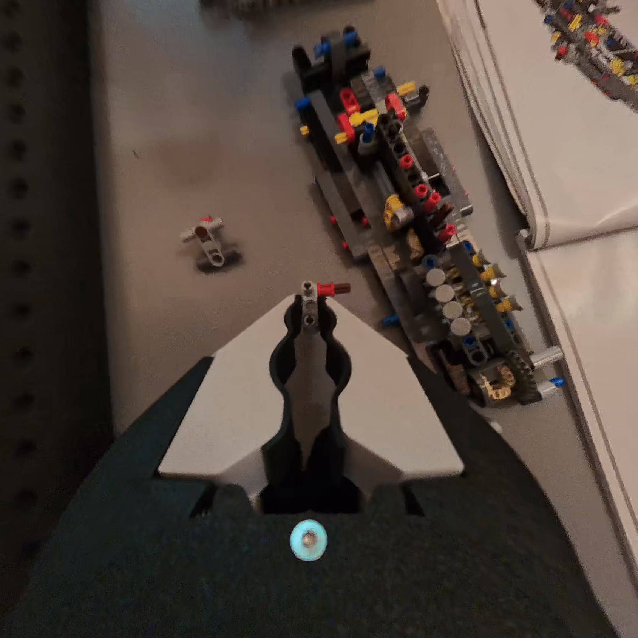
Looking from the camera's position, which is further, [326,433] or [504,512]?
[326,433]

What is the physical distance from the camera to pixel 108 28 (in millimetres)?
197

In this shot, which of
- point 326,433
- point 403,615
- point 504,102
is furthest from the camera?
point 504,102

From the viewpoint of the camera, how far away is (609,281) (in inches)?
6.73

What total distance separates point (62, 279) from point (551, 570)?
20.6cm

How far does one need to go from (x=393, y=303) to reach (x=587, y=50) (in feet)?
0.649

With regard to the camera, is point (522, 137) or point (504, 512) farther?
point (522, 137)

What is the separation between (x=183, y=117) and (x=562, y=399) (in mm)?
272

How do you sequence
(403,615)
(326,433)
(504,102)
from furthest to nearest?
(504,102), (326,433), (403,615)

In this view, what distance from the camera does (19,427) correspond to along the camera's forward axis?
0.452 feet

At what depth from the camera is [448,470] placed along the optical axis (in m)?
0.063

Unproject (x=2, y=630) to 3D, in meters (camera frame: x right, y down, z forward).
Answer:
(-0.136, 0.135, 0.124)

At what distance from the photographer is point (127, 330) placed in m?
0.167

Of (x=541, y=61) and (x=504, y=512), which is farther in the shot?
(x=541, y=61)

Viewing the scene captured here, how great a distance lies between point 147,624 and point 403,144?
178mm

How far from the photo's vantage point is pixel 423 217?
0.484ft

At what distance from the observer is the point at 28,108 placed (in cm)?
16.4

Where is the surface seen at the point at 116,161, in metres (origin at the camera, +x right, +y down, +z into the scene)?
(-0.120, -0.093, 0.183)

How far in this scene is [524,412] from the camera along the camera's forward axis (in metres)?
0.163

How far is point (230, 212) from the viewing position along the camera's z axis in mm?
179

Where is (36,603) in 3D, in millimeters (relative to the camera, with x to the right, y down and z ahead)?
(-43, 43, 44)

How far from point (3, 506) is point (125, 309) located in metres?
0.103

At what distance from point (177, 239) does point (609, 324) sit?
244 millimetres
